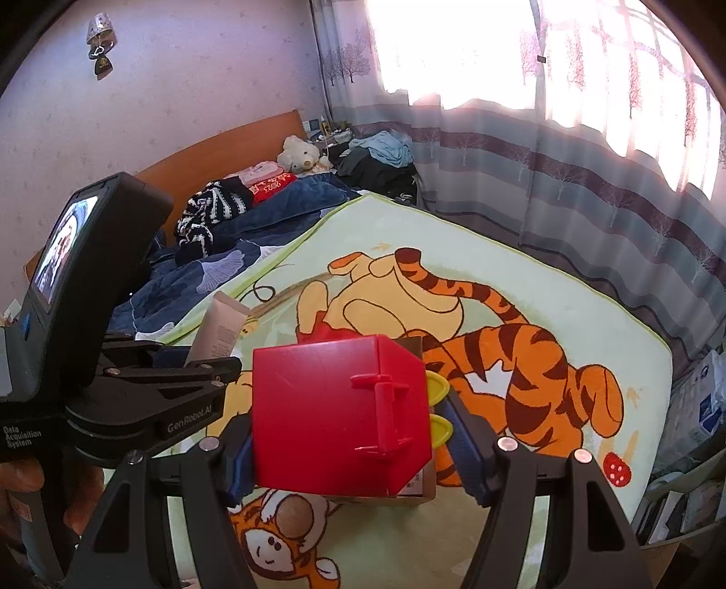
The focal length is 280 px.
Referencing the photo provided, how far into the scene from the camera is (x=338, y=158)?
1419 millimetres

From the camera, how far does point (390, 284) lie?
2.376 ft

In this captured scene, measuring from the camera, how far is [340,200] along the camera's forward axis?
1.124 meters

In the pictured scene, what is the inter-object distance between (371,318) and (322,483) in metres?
0.580

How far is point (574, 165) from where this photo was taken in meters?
0.687

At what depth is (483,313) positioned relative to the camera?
2.021ft

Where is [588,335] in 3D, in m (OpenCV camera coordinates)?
(0.570, 0.056, 0.516)

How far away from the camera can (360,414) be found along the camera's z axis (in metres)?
0.077

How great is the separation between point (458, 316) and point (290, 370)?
593 millimetres

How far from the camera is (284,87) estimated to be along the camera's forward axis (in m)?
1.240

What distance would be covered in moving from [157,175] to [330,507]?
5.233ft

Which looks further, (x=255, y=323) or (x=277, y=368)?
(x=255, y=323)

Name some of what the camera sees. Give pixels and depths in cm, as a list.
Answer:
- red box (336, 412): 7.9 cm

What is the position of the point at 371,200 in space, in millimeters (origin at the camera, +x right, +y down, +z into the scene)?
(58, -464, 1093)

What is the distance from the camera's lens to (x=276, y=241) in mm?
977

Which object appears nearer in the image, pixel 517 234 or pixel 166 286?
pixel 166 286

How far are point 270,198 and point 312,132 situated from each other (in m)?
0.808

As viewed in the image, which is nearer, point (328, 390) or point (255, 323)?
point (328, 390)
